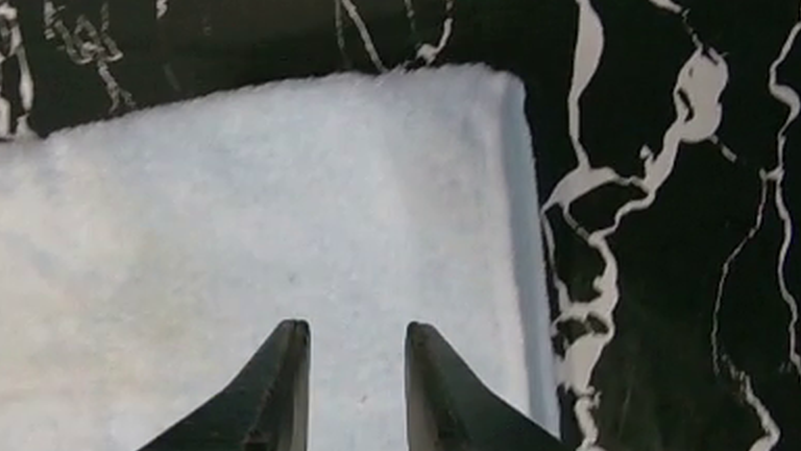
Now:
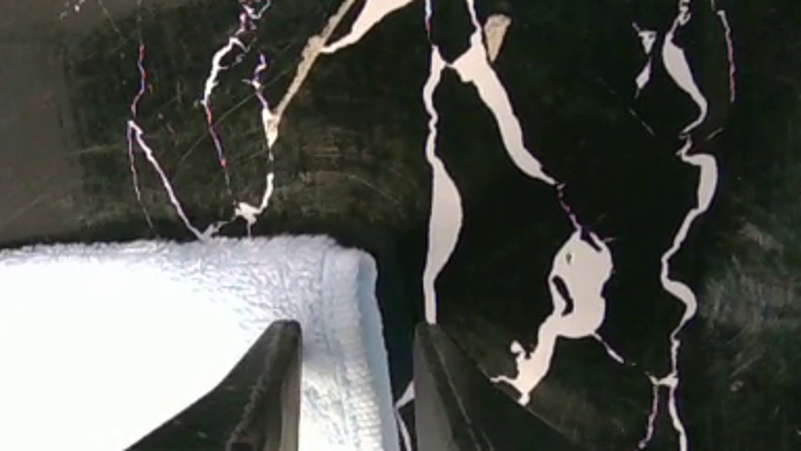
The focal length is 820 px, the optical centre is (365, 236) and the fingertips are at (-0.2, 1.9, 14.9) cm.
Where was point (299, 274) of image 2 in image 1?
[456, 99]
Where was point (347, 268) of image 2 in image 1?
[496, 91]
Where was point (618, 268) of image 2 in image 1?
[733, 78]
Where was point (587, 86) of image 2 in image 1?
out of view
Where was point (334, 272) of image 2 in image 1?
[485, 95]
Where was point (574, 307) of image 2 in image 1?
[695, 115]
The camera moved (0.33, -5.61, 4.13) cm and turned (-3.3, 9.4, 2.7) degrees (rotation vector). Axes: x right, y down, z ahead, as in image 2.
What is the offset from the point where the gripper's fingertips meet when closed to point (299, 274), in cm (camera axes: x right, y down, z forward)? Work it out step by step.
Same point in image 1: (456, 99)
Lens distortion: small
Corrected for the turn = (456, 99) rotated by (3.3, -9.4, -2.7) degrees = (314, 50)
Disparity in y = 50 - 274 = -224 px
Pixels from centre = 50 - 236 = -186 px
Depth = (focal length * move down - pixels from centre * move ahead) / disparity = (820 * (-5.61) - (-186) * 4.13) / (-224) = (-4600.2 - (-768.18)) / (-224) = -3832.02 / (-224) = 17.1 cm
Right of the camera = (x - centre x) * depth / focal length = (299 - 365) * 17.1 / 820 = -1.4 cm
Down from the camera = (y - centre y) * depth / focal length = (274 - 236) * 17.1 / 820 = 0.8 cm
Offset = (right, down, depth) - fingertips = (-1.4, 0.8, 17.1) - (-0.2, 1.9, 14.9) = (-1.2, -1.1, 2.2) cm
Is that point where the fingertips would close? no
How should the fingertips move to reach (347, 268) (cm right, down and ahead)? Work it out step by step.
Same point in image 1: (496, 91)
Lens distortion: small
Corrected for the turn = (496, 91) rotated by (3.3, -9.4, -2.7) degrees = (353, 41)
Disparity in y = 41 - 268 = -227 px
Pixels from centre = 41 - 236 = -195 px
Depth = (focal length * move down - pixels from centre * move ahead) / disparity = (820 * (-5.61) - (-195) * 4.13) / (-227) = (-4600.2 - (-805.35)) / (-227) = -3794.85 / (-227) = 16.7 cm
Right of the camera = (x - centre x) * depth / focal length = (347 - 365) * 16.7 / 820 = -0.4 cm
Down from the camera = (y - centre y) * depth / focal length = (268 - 236) * 16.7 / 820 = 0.7 cm
Offset = (right, down, depth) - fingertips = (-0.4, 0.7, 16.7) - (-0.2, 1.9, 14.9) = (-0.2, -1.2, 1.8) cm
Is that point where the fingertips would close? no
